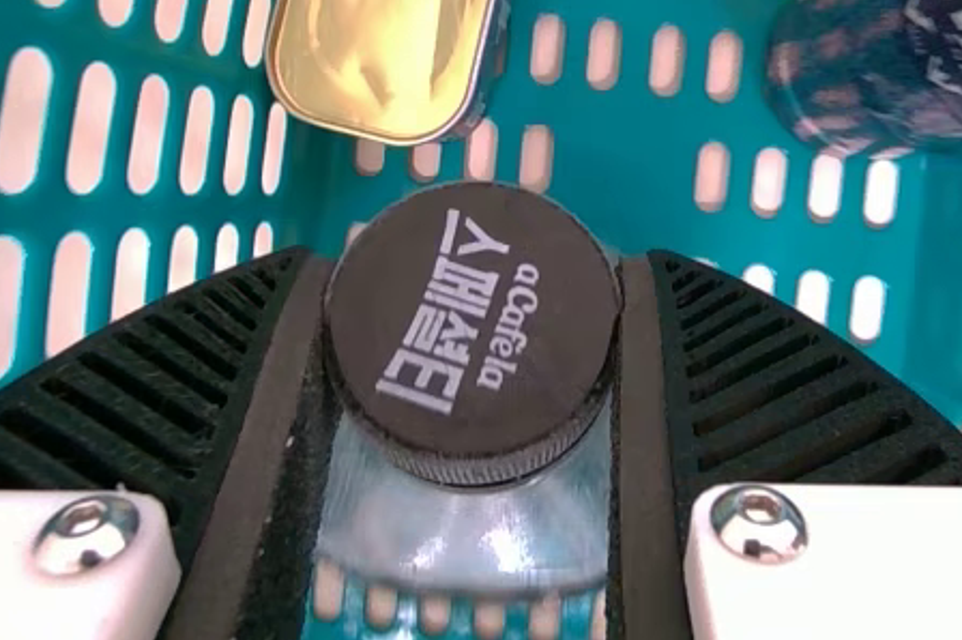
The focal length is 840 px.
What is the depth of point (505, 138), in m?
0.27
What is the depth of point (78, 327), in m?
0.17
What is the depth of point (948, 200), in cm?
25.1
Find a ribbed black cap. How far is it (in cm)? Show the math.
Pixel: (473, 301)
Endpoints: (445, 484), (491, 183)
Apparent size = sqrt((491 - 445)**2 + (484 - 183)**2) = 304 px
True size ~ 4.0 cm
Depth = focal length * true size / apparent size = 840 * 4.0 / 304 = 11.1 cm
